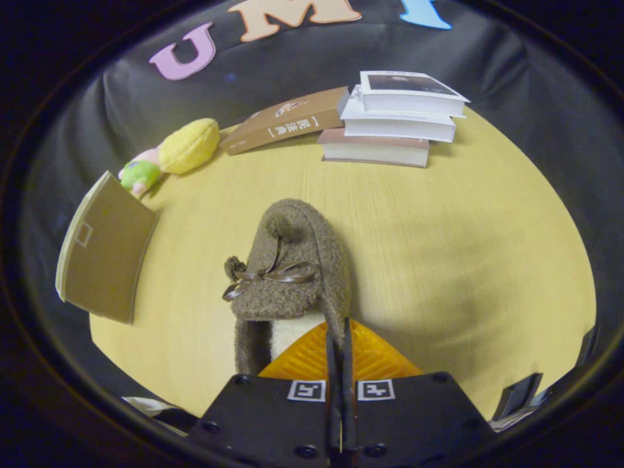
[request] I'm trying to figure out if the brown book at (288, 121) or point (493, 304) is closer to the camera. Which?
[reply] point (493, 304)
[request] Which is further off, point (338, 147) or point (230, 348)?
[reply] point (338, 147)
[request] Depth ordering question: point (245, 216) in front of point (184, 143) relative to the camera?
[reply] yes
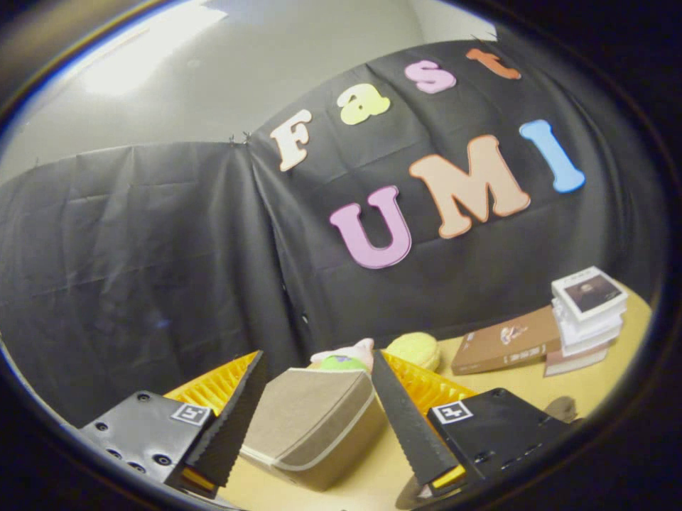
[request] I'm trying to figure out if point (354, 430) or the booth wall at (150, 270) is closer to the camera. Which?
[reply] point (354, 430)
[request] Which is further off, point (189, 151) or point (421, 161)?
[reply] point (189, 151)
